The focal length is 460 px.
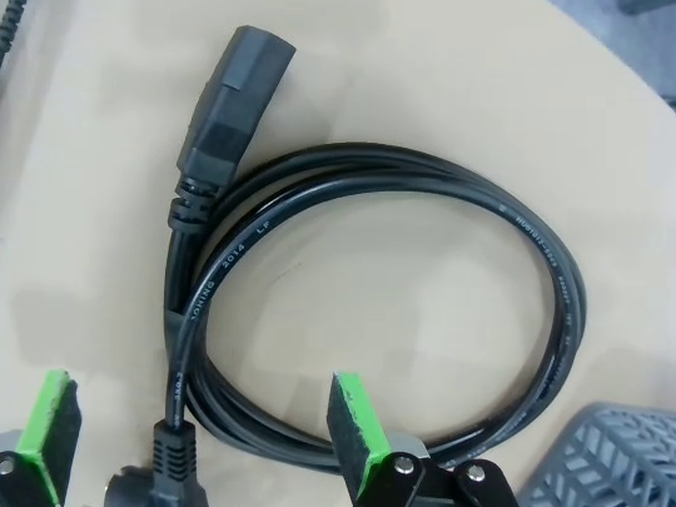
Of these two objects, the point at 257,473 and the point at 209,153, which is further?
the point at 257,473

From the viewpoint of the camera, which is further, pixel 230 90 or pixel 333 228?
pixel 333 228

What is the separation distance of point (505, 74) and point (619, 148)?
0.148 ft

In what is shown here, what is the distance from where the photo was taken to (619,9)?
2.901 ft

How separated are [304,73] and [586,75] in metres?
0.092

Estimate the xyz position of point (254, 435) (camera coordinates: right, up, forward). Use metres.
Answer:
(-0.031, -0.068, 0.161)

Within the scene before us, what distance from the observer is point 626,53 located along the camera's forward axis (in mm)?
915

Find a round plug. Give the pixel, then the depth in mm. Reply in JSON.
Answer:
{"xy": [168, 498], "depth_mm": 139}

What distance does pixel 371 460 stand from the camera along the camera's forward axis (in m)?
0.096

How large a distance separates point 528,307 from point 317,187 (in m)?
0.082

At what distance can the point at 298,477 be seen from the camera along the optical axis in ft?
0.622

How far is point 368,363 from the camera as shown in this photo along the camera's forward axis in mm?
166

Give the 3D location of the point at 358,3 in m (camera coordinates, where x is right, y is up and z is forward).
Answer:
(0.007, 0.081, 0.133)

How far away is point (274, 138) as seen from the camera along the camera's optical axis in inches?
5.84

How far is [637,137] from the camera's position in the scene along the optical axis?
125mm

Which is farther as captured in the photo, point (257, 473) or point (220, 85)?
point (257, 473)

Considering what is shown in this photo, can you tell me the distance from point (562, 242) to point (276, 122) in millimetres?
103

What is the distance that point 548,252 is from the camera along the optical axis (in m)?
0.137
